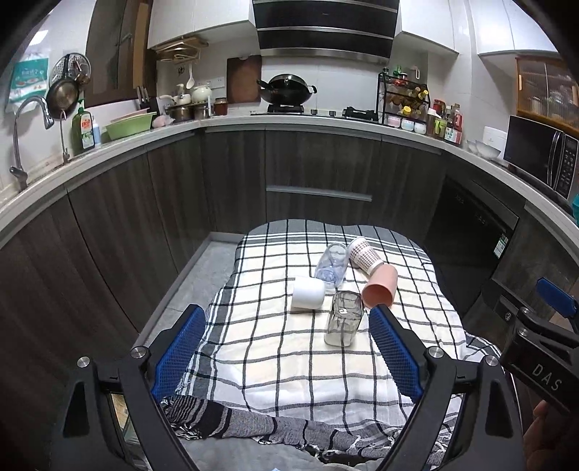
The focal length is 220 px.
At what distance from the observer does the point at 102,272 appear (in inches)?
21.88

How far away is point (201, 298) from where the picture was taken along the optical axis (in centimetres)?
109.1

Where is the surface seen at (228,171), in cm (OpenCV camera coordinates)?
(-33.3, -42.0, 118.4)

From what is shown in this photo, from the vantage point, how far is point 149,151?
712 mm

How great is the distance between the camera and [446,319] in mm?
417

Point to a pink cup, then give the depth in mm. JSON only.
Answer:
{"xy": [380, 290], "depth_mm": 456}

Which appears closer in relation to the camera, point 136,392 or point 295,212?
point 136,392

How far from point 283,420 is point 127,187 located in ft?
2.737

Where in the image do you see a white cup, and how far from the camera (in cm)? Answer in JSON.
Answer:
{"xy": [308, 292], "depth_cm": 42.9}

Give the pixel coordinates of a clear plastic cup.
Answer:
(331, 266)

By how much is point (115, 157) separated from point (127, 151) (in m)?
0.066

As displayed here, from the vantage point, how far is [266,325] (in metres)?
0.424

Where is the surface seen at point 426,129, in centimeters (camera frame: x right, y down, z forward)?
(89.2, -74.8, 108.1)

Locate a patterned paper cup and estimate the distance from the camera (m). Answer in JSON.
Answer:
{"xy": [363, 254], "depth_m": 0.545}

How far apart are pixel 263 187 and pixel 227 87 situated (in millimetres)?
937

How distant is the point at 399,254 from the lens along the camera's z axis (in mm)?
633

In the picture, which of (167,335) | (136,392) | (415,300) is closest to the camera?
(136,392)

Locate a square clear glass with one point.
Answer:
(342, 319)

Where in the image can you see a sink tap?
(17, 145)

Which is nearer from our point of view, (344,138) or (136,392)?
(136,392)

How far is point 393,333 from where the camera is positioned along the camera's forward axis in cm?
8.6

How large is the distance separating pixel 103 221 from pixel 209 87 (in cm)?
134.5

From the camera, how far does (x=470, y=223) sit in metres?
0.733
